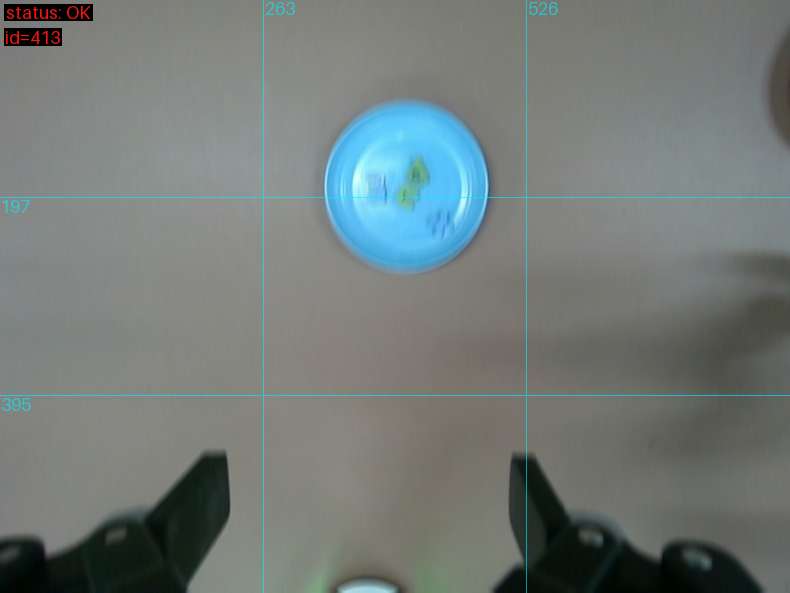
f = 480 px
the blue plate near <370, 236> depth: 61 cm
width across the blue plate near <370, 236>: 20 cm
